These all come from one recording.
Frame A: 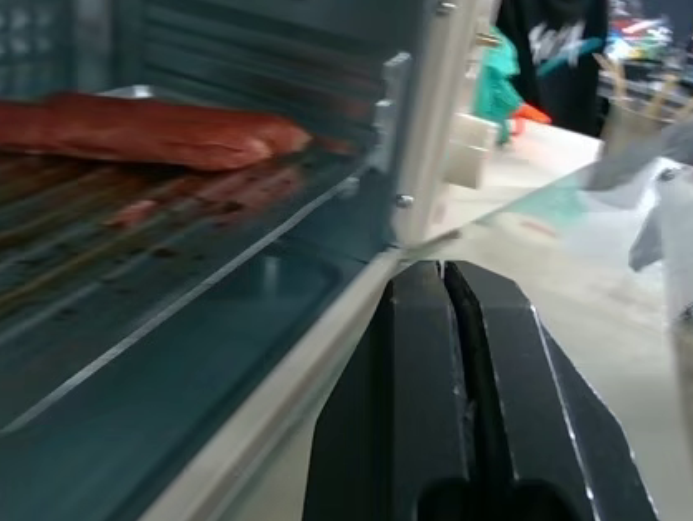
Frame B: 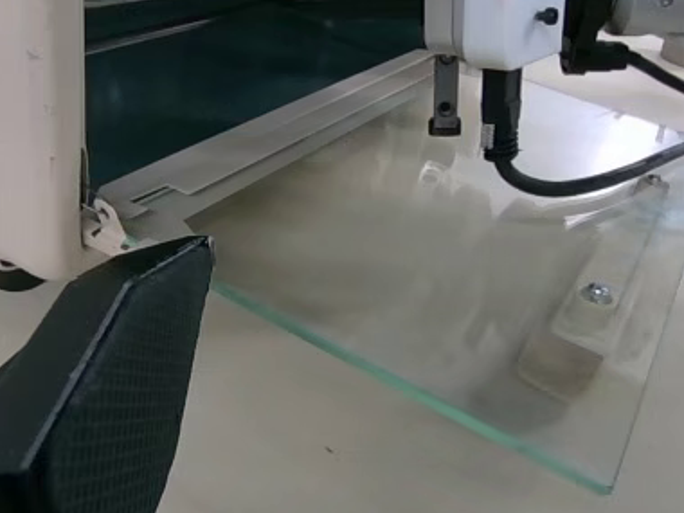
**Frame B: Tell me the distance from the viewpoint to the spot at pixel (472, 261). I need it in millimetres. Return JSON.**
{"result_mm": 282}

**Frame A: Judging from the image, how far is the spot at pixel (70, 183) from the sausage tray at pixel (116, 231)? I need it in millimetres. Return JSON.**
{"result_mm": 53}

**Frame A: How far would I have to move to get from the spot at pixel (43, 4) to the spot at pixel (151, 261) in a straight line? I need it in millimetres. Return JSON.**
{"result_mm": 227}

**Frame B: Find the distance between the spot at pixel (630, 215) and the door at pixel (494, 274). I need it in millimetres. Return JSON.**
{"result_mm": 95}

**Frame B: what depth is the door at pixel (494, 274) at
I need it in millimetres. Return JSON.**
{"result_mm": 277}

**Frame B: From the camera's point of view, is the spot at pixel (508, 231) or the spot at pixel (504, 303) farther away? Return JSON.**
{"result": "spot at pixel (508, 231)"}

